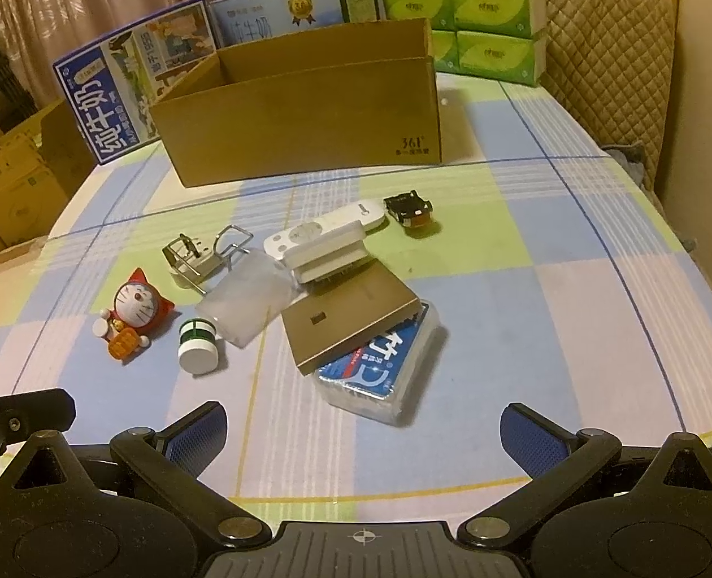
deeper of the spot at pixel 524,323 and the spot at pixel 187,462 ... the spot at pixel 524,323
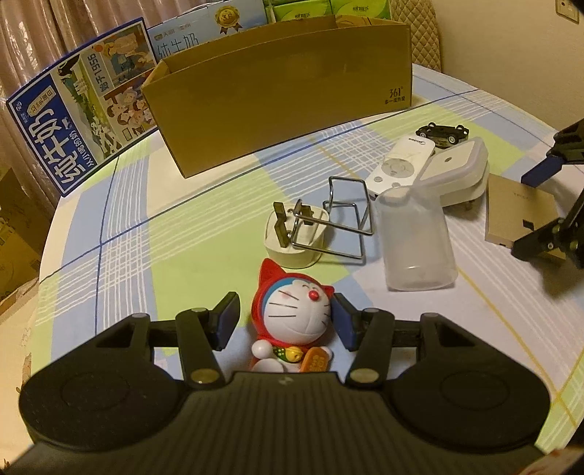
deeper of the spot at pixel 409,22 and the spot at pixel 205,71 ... the spot at pixel 409,22
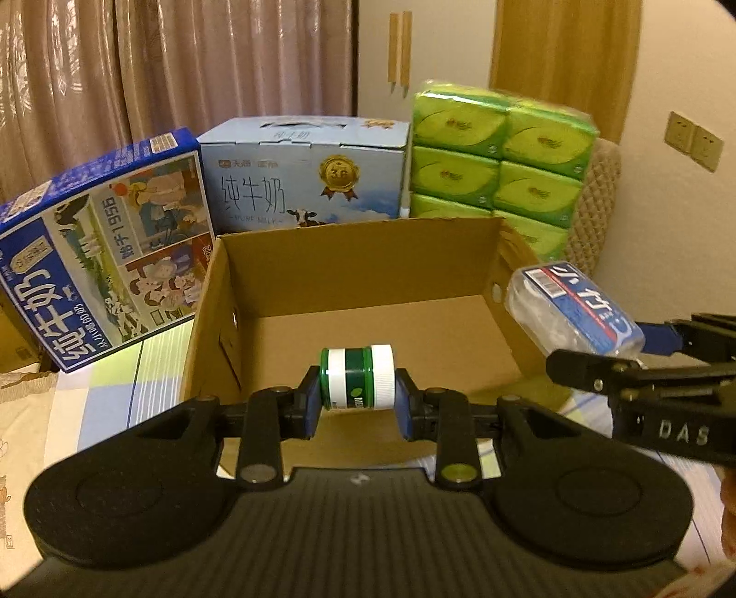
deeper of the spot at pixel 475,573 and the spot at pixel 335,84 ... the spot at pixel 335,84
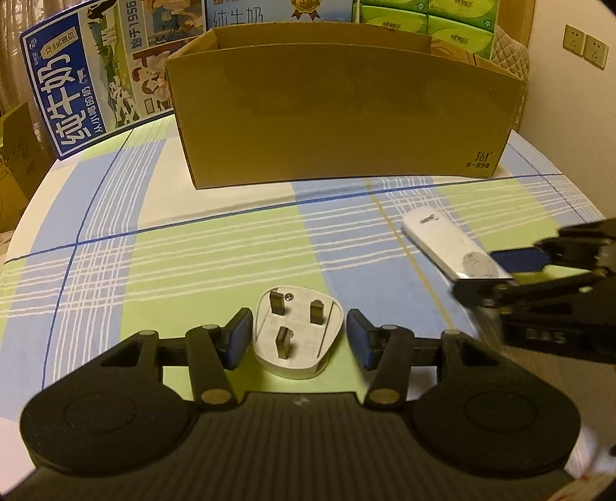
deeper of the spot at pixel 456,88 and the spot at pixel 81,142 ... the spot at pixel 81,142
